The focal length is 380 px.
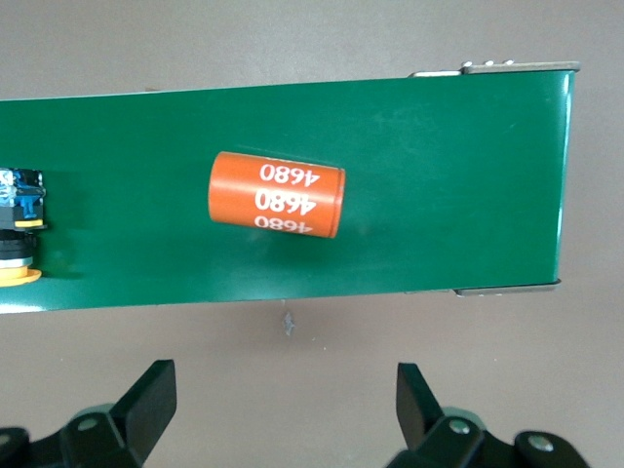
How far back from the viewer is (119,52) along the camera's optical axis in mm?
308

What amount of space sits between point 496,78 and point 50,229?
324 mm

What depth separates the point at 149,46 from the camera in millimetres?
307

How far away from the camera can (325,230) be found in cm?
23.0

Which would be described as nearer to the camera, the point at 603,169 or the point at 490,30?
the point at 490,30

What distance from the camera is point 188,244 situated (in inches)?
10.51

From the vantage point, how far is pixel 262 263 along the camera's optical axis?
0.270 metres

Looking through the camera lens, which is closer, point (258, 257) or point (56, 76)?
point (258, 257)

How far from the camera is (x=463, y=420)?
0.106 meters

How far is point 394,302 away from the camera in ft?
1.165

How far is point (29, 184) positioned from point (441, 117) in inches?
10.87

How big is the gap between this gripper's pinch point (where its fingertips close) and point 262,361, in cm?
21.6

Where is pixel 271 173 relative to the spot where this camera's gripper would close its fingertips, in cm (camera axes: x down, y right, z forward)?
(-9.7, -1.4, 5.9)

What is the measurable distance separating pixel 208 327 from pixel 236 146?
186mm

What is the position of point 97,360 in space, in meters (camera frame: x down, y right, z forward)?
(0.122, -0.212, 0.365)

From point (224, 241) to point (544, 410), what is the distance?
1.195 feet

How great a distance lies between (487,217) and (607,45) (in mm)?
193

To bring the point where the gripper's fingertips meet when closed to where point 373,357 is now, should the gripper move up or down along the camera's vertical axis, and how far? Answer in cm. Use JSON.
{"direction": "down", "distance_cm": 5.9}

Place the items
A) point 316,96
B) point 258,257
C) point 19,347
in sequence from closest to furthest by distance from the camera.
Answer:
point 316,96
point 258,257
point 19,347

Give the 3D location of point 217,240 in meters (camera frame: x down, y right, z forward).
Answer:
(0.003, -0.068, 0.267)

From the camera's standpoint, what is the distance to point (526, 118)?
25.5cm

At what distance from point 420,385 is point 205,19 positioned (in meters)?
0.312

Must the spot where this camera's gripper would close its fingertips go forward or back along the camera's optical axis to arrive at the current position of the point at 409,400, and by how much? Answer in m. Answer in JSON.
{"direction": "back", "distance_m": 0.036}

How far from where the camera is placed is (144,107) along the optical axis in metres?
0.249

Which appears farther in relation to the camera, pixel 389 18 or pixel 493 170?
pixel 389 18

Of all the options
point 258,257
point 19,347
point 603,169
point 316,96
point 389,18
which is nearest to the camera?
point 316,96

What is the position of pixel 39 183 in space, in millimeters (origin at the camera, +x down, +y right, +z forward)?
(-35, -187, 253)
